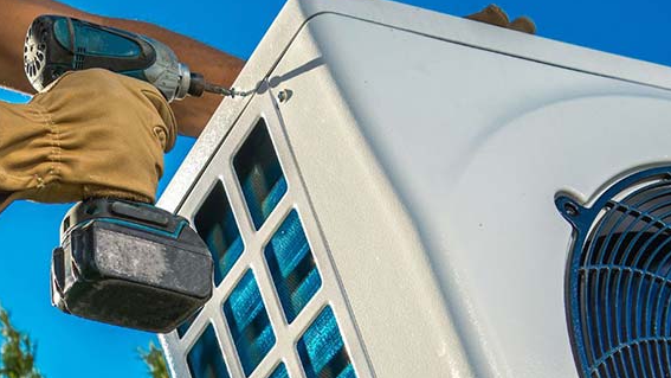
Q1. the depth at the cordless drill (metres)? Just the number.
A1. 1.27

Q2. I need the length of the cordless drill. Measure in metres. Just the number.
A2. 0.22

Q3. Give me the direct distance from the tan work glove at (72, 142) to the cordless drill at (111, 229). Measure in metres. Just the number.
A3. 0.07

